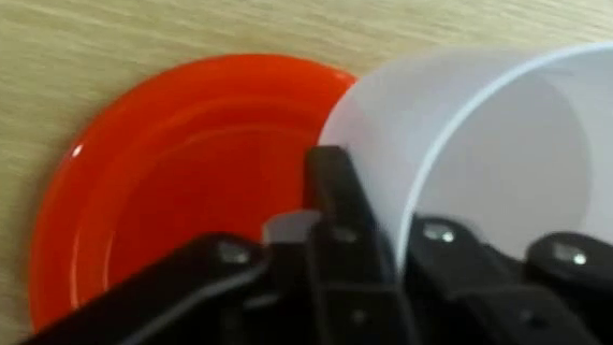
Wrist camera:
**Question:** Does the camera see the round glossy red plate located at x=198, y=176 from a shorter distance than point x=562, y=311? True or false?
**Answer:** False.

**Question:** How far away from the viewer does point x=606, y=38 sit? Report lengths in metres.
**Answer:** 0.261 m.

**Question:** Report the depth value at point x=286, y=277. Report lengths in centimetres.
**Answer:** Depth: 12.6 cm.

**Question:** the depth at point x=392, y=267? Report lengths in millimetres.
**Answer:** Estimated at 123 mm.

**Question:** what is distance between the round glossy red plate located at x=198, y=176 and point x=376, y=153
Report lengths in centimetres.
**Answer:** Around 9.4 cm, point to point.

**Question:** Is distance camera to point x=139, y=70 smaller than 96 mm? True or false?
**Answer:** False.

